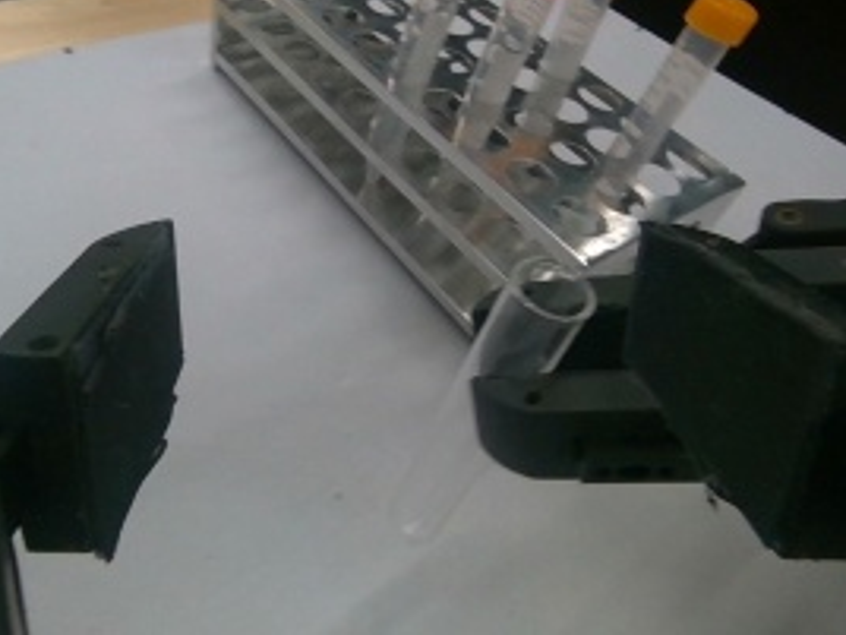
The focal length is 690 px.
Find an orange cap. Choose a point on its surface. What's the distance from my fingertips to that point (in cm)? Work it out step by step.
Where the fingertips would meet: pixel (394, 268), depth ≈ 11.2 cm
Orange cap: pixel (721, 14), depth ≈ 23.6 cm
Ahead = object depth − fingertip depth = 23.6 − 11.2 = 12.4 cm
Right of the fingertips ≈ 12.4 cm
Down from the fingertips ≈ -8.6 cm
Distance = √(ahead² + right² + down²) = √(12.4² + 12.4² + (-8.6)²) = 19.5 cm
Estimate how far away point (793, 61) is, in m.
0.943
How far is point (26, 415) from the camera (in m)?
0.072
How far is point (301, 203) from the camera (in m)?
0.322
